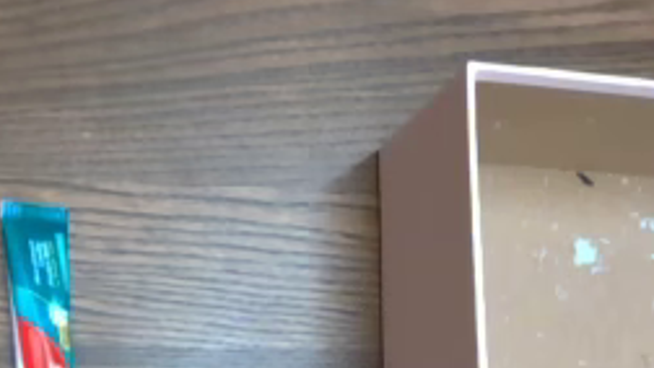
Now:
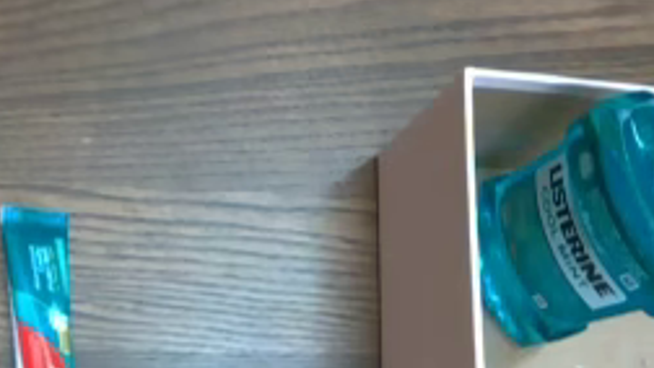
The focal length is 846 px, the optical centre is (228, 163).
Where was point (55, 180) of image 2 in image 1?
[56, 175]
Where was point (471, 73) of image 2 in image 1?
[473, 68]
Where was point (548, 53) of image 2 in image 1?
[551, 47]
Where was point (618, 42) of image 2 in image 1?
[621, 37]
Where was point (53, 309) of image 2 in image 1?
[53, 304]
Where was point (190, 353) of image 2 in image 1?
[191, 349]
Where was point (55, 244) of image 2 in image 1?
[56, 239]
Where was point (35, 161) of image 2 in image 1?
[34, 156]
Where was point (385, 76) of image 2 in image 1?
[387, 71]
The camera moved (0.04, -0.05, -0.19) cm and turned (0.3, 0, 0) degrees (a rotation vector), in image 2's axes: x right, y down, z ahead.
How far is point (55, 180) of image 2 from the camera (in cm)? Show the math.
In image 1: (56, 175)
Lens distortion: small
Without the rotation = (56, 175) rotated by (-0.3, 0, 0) degrees = (56, 179)
Parallax in x = 56 - 55 = 1 px, too small to triangulate
Depth ≈ 37.9 cm
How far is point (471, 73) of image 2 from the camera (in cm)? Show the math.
In image 1: (473, 68)
Lens distortion: small
Without the rotation = (473, 68) rotated by (-0.3, 0, 0) degrees = (473, 72)
Parallax in x = 473 - 471 = 2 px, too small to triangulate
Depth ≈ 30.9 cm
